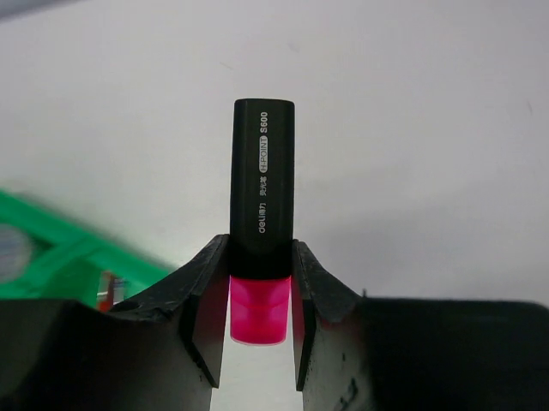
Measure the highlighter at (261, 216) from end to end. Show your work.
True size: about 10.0 cm
Edges: (257, 344), (265, 100)
Apparent size = sqrt((265 - 257)^2 + (344 - 100)^2) = 244 px
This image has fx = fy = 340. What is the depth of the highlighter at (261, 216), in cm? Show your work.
Distance from the camera = focal length * true size / apparent size = 340 * 10.0 / 244 = 13.9 cm
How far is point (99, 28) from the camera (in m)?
0.410
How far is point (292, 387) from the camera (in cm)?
33.9
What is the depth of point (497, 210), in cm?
36.0
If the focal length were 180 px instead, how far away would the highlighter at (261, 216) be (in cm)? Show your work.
Distance from the camera = focal length * true size / apparent size = 180 * 10.0 / 244 = 7.4 cm
